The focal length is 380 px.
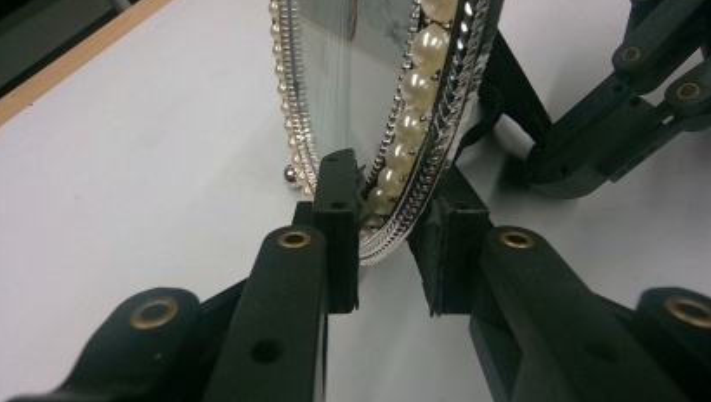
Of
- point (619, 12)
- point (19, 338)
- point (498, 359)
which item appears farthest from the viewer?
point (619, 12)

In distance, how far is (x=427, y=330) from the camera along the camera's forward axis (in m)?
0.135

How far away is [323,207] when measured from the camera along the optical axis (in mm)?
82

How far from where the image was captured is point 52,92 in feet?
0.955

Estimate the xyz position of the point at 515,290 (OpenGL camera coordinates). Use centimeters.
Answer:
(2.7, -1.5, -6.2)

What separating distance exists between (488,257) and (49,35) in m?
1.942

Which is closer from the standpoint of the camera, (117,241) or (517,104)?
(517,104)

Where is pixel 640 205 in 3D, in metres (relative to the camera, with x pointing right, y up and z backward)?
(0.113, -0.002, -0.147)

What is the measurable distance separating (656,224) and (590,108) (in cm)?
6.0

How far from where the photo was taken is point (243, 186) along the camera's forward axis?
7.67 inches

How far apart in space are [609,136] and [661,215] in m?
0.056

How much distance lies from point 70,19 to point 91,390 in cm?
197.2

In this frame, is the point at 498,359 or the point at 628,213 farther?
the point at 628,213

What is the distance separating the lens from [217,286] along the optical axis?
0.162m

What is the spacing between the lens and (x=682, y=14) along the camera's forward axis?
0.355ft

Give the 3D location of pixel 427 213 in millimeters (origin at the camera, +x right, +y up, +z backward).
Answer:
(18, -3, -94)

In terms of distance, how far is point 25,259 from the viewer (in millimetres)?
193

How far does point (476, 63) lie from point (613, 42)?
193 mm

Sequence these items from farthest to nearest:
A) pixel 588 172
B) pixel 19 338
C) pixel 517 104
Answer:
1. pixel 19 338
2. pixel 517 104
3. pixel 588 172

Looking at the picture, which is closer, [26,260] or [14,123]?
[26,260]

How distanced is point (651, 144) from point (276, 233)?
0.113 m

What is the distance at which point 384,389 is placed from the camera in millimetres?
127

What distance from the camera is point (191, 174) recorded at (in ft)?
0.680
